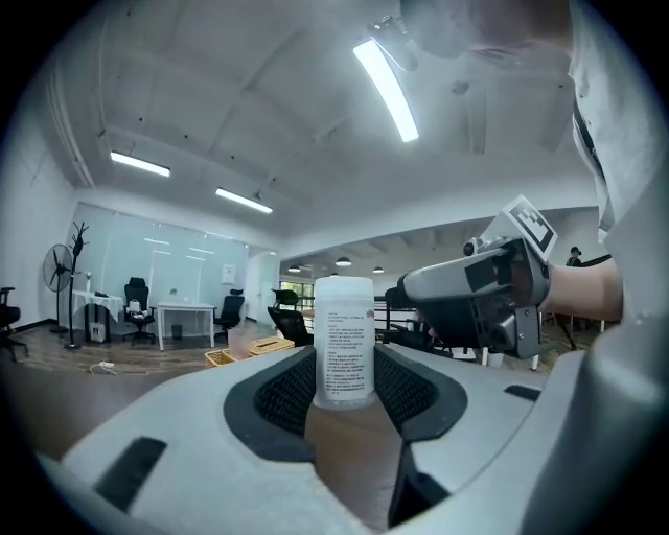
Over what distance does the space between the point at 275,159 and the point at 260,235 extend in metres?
2.211

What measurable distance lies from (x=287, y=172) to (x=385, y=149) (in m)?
2.182

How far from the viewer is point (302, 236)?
170.82 inches

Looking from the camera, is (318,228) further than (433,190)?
Yes

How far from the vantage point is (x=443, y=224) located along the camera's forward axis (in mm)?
2290

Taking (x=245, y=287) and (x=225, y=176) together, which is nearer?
(x=225, y=176)

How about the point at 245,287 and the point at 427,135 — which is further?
the point at 245,287

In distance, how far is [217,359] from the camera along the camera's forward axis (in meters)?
0.382

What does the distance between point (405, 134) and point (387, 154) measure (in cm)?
151.1

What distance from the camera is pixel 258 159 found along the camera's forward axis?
9.000ft

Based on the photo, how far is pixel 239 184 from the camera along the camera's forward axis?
3.219 m

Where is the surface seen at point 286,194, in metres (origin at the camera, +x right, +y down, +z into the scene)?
(-1.355, -1.886, 3.734)

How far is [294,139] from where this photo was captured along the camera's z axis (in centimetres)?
233.5

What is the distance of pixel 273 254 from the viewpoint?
4713 millimetres

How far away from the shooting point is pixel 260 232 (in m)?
4.296

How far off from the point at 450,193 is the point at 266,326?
554.4 centimetres

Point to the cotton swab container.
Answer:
[344, 340]

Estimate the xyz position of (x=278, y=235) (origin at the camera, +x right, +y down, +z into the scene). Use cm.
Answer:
(-195.1, -104.1, 480.1)
